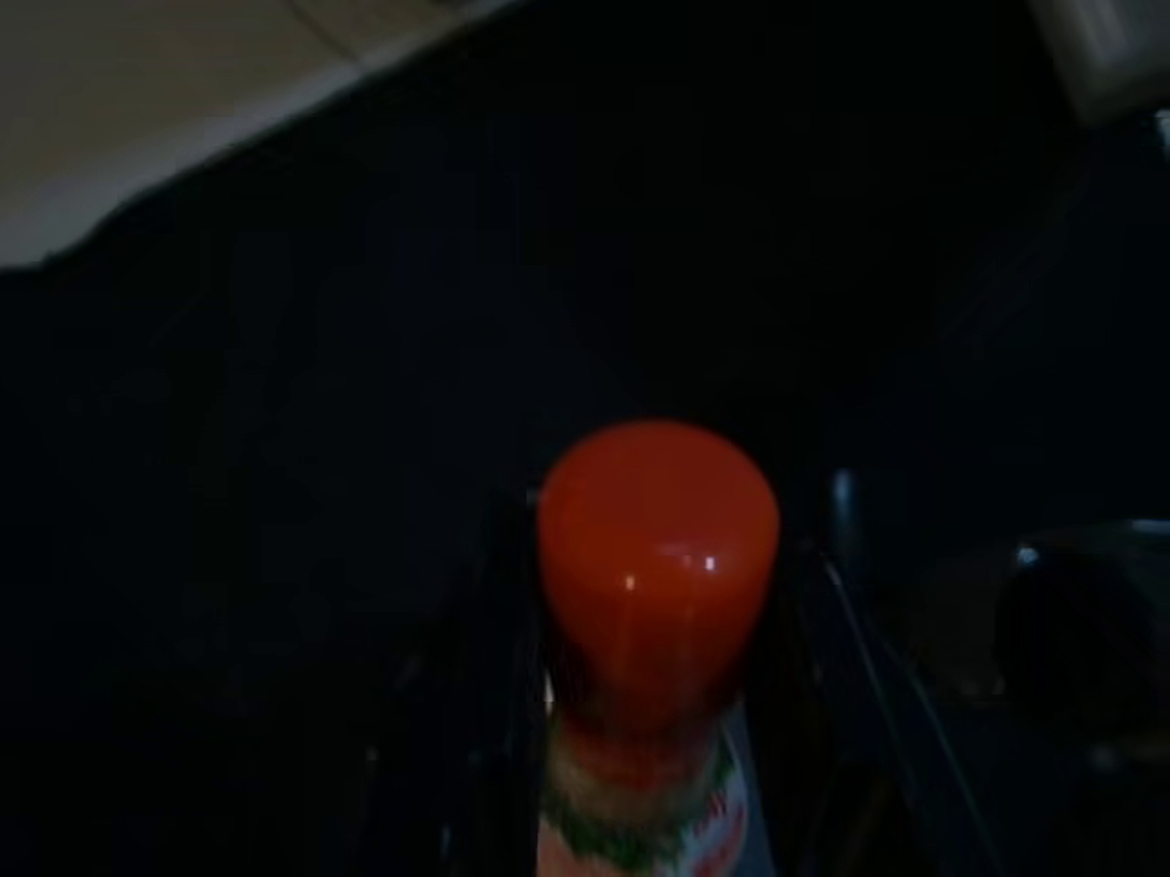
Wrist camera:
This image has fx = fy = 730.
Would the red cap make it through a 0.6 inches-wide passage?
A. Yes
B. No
B. No
